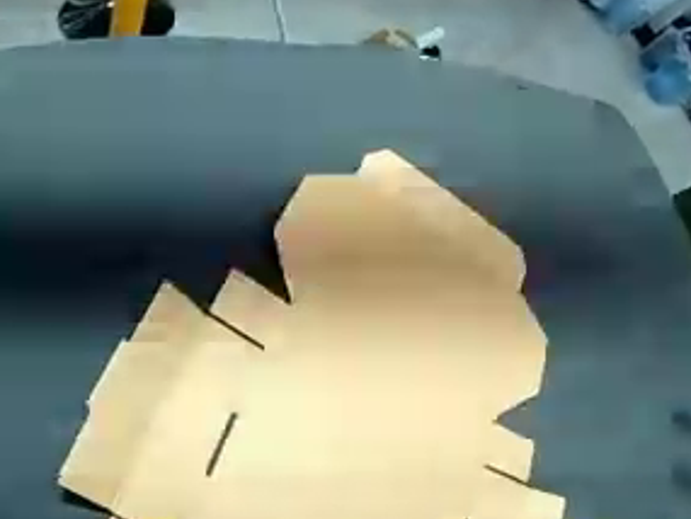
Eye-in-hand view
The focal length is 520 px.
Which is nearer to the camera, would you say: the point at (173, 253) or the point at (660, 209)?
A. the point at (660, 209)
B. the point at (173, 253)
B
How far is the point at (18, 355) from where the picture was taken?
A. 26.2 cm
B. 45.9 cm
A
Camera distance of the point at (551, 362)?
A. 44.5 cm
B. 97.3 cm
A
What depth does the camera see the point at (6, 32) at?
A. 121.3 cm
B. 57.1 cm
A
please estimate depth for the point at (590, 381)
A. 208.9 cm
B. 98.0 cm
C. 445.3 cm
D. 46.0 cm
D
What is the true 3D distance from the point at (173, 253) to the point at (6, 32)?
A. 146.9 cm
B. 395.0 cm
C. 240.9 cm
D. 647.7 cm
A
